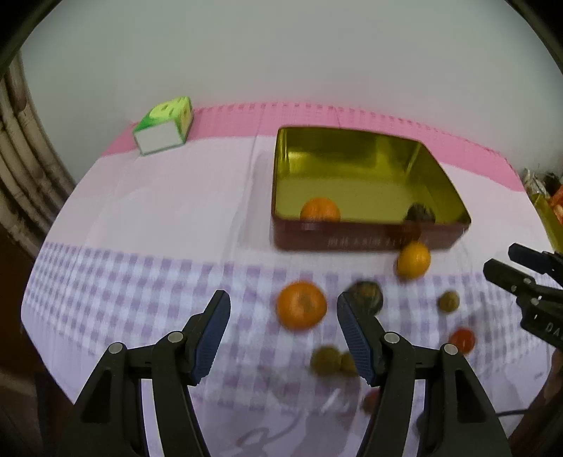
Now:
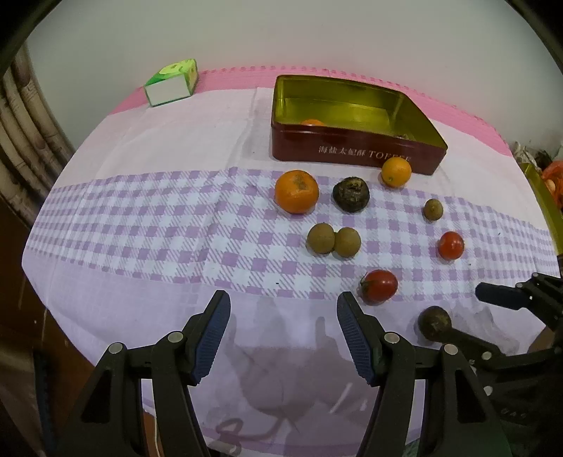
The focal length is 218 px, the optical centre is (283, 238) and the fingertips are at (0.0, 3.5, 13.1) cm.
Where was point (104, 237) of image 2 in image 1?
[99, 324]
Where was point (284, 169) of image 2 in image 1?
[287, 266]
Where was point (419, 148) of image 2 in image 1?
[440, 229]
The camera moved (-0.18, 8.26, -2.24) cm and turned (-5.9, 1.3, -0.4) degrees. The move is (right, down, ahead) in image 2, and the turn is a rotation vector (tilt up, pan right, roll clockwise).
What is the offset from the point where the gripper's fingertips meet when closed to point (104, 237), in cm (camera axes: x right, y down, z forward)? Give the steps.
Match in image 1: (99, 324)
Lens distortion: too large to triangulate
Depth ~ 19.4 cm
Right of the camera ~ -21.3 cm
Down from the camera ~ -0.2 cm
From the fingertips = (right, down, depth) - fingertips = (-21.3, -0.2, 19.4) - (0.0, 3.5, 13.1) = (-21.3, -3.7, 6.3) cm
Between the fingers? no
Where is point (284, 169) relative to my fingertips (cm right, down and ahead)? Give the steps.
Match in image 1: (287, 266)
Lens distortion: small
With the camera's turn undone = (287, 266) rotated by (5.9, -1.3, 0.4) degrees = (282, 243)
Shift in y = 243 - 169 = 74 px
Pixels from centre = 243 - 238 = 5 px
Depth = (focal length * move down - pixels from centre * move ahead) / shift = (218 * 8.26 - 5 * (-2.24)) / 74 = (1800.68 - (-11.2)) / 74 = 1811.88 / 74 = 24.5 cm
Right of the camera ~ 0.1 cm
Down from the camera ~ -8.1 cm
From the fingertips = (right, down, depth) - fingertips = (0.1, -8.1, 24.5) - (0.0, 3.5, 13.1) = (0.1, -11.6, 11.4) cm
Between the fingers? no
